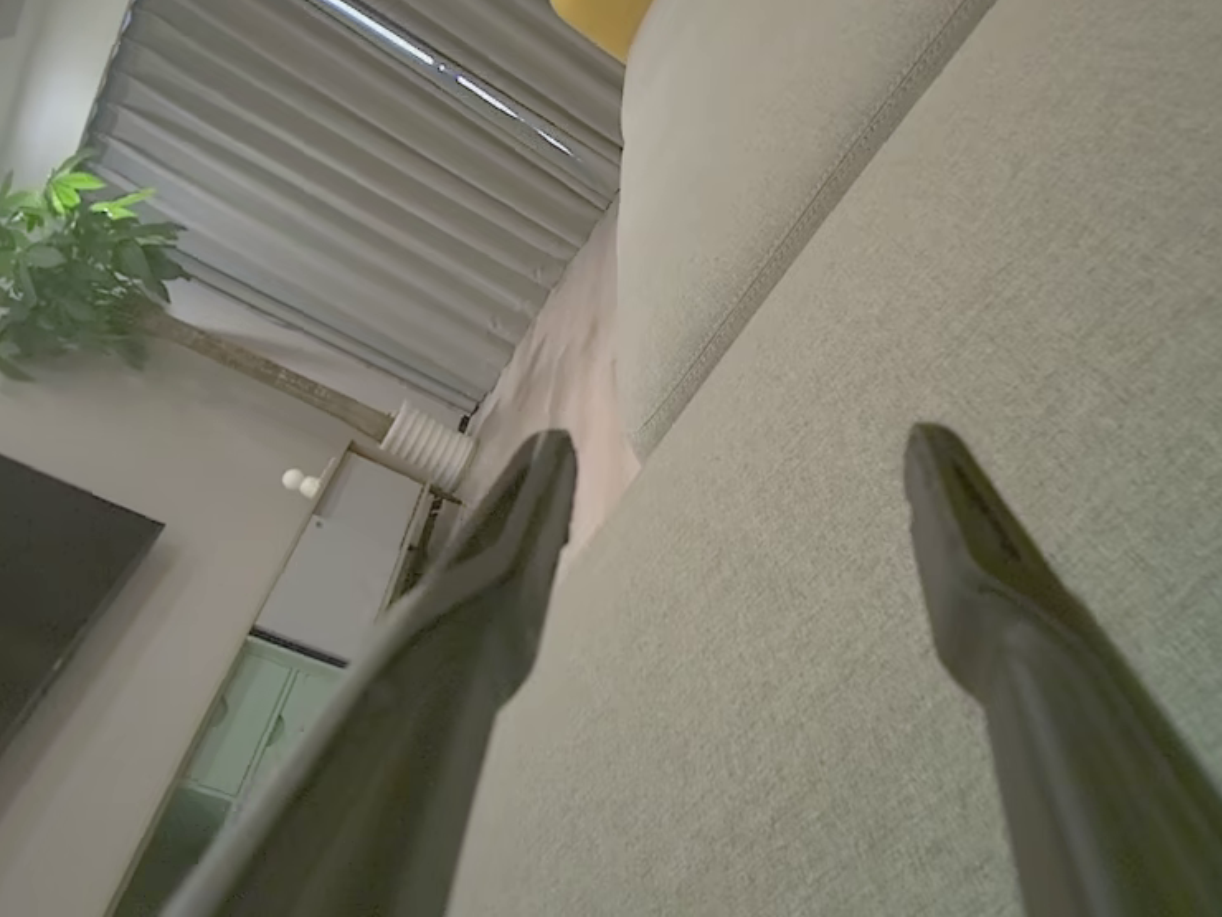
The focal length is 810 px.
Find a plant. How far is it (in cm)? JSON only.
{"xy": [70, 261], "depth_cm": 278.4}
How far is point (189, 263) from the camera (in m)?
3.738
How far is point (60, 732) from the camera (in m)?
2.116
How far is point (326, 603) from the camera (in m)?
2.479
